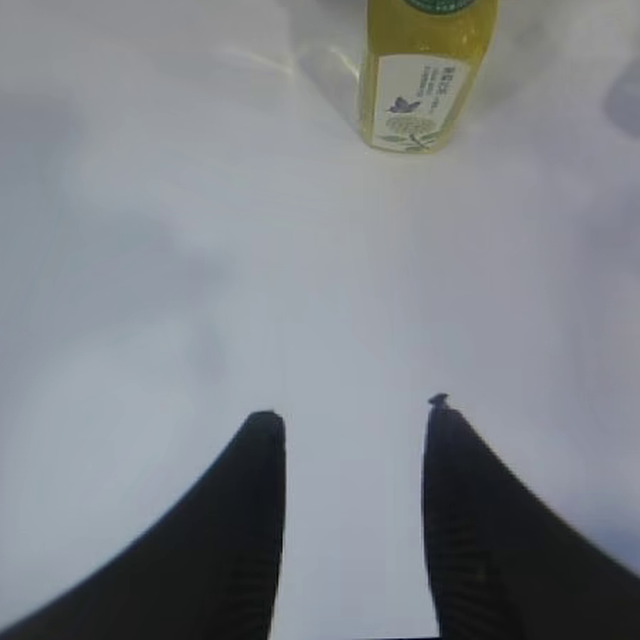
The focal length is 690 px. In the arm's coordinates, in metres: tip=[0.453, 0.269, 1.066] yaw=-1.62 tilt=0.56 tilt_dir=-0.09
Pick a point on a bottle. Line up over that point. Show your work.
Bottle: at (433, 10)
Going straight down, the gripper lands at: (332, 426)
Error right in the picture ≈ 0.040 m
Error up in the picture ≈ 0.181 m
Picture right, in the arm's axes = (cos(yaw), sin(yaw)) = (cos(-1.62), sin(-1.62)) = (-0.049, -0.999)
Picture up, in the arm's axes = (-sin(yaw), cos(yaw)) = (0.999, -0.049)
Move = error right × picture right + error up × picture up = 0.040 × (-0.049, -0.999) + 0.181 × (0.999, -0.049) = (0.179, -0.049) m
New position = tip + move = (0.453, 0.269) + (0.179, -0.049) = (0.632, 0.220) m
Length of the move = √(0.179² + (-0.049)²) = 0.186 m
Lined up already (within 0.02 m)? 0.186 ≥ 0.02, so no
